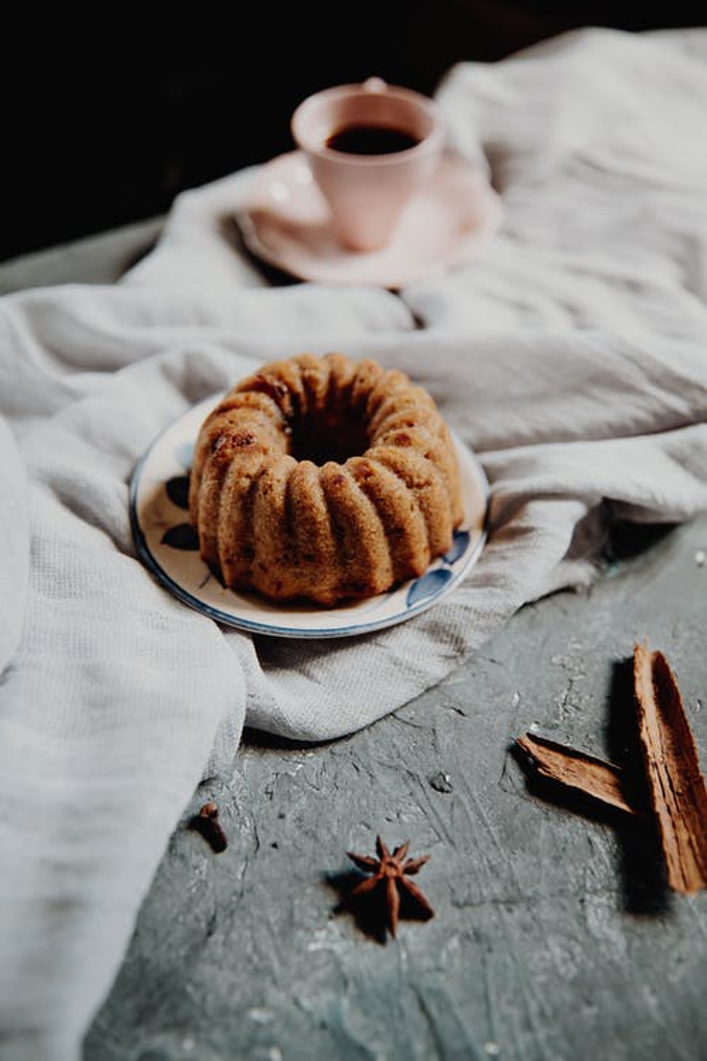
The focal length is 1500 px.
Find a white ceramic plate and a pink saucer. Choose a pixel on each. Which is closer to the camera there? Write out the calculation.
White ceramic plate: at (252, 610), depth ≈ 61.5 cm
Pink saucer: at (412, 245), depth ≈ 81.9 cm
Depths: 61.5 < 81.9
Closer: white ceramic plate
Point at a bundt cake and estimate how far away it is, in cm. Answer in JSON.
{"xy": [323, 481], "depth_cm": 61.5}
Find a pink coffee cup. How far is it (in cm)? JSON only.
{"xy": [368, 154], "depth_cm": 80.2}
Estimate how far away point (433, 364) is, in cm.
72.6
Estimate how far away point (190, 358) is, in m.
0.717
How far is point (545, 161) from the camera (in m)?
0.870
